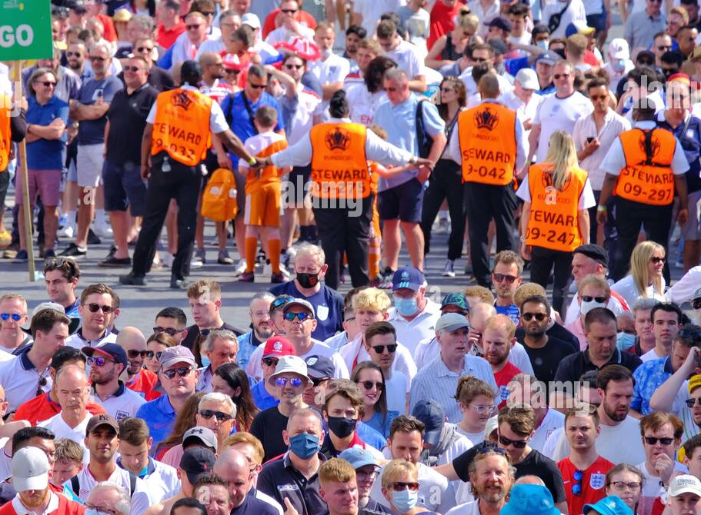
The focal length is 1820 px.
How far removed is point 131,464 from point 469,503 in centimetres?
167

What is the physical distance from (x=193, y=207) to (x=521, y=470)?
6.28m

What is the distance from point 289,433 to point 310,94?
6.98 m

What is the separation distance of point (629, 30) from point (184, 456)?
474 inches

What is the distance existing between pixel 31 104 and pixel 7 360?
4.84 metres

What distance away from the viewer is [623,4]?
20296 millimetres

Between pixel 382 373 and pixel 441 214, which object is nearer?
pixel 382 373

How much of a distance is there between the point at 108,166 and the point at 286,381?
233 inches

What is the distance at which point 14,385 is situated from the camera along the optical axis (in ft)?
33.8

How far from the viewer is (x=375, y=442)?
29.6 ft

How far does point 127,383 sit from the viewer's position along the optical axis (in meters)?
10.3

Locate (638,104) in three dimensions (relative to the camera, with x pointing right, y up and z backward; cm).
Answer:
(218, 116, -1379)

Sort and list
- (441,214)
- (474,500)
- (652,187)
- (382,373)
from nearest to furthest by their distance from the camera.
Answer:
(474,500) → (382,373) → (652,187) → (441,214)

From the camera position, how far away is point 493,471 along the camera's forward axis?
26.2 ft

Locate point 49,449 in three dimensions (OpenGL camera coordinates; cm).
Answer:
(-139, -88, -837)

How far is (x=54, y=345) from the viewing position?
10.3m

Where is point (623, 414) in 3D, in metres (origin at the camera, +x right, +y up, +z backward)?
(1.38, -0.80, -9.26)

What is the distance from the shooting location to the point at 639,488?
8186 millimetres

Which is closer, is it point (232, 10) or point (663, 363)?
point (663, 363)

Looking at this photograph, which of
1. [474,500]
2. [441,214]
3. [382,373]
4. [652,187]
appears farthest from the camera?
[441,214]

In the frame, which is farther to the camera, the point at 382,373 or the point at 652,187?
the point at 652,187

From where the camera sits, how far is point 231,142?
14.2 meters

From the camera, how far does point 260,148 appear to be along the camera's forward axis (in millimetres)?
14324
